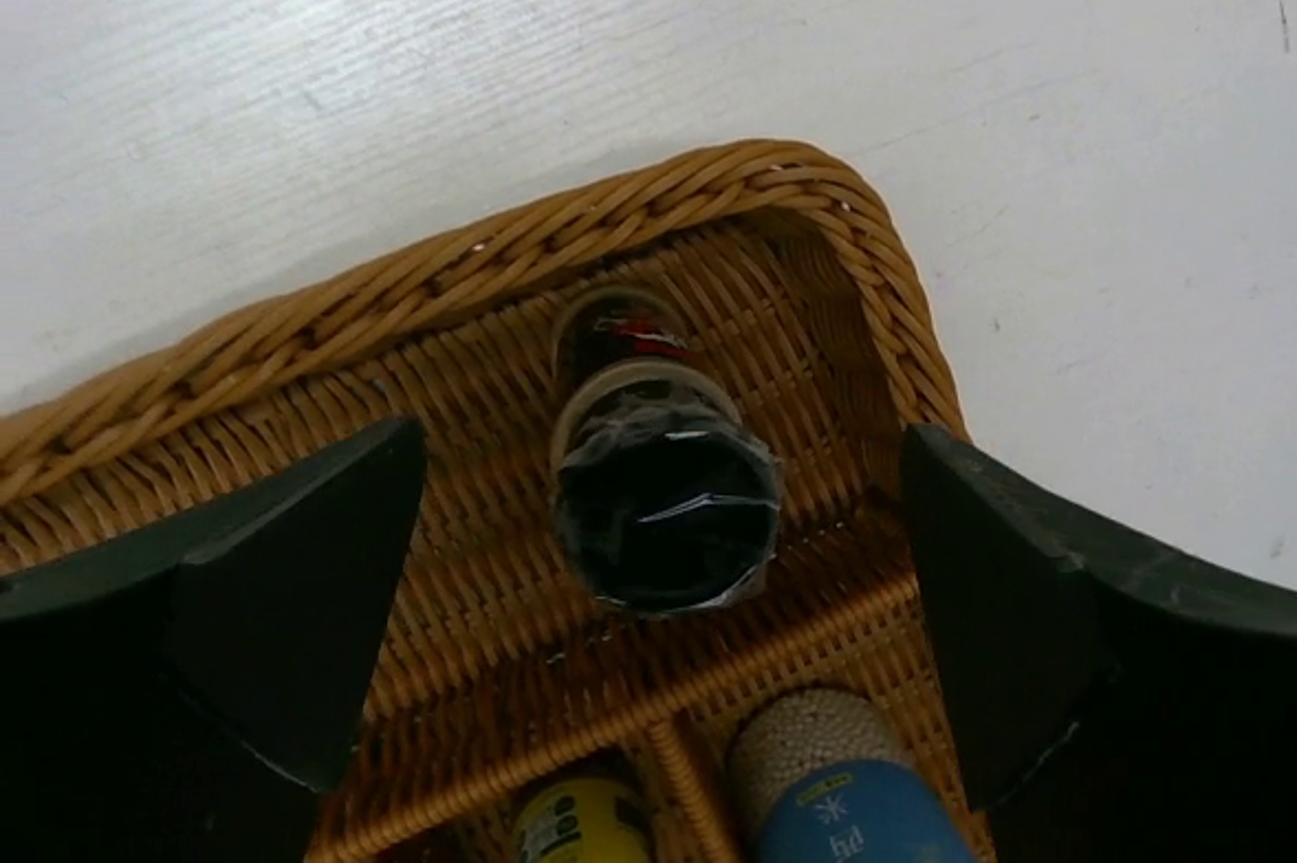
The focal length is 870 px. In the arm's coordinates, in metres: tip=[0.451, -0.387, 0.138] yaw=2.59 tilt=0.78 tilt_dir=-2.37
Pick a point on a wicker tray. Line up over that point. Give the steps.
Wicker tray: at (507, 676)
Going straight down, the gripper lands at: (656, 440)
Offset right in the picture ~ -0.026 m
Offset up in the picture ~ -0.098 m
Picture right, in the arm's axes = (cos(yaw), sin(yaw)) = (cos(2.59), sin(2.59)) = (-0.852, 0.524)
Picture up, in the arm's axes = (-sin(yaw), cos(yaw)) = (-0.524, -0.852)
Move = offset right * picture right + offset up * picture up = -0.026 * (-0.852, 0.524) + (-0.098) * (-0.524, -0.852) = (0.074, 0.070) m
Goal = tip + move = (0.451, -0.387) + (0.074, 0.070) = (0.525, -0.317) m
Distance to move = sqrt(0.074**2 + 0.070**2) = 0.102 m
Already lined up (within 0.02 m)? 0.102 >= 0.02, so no
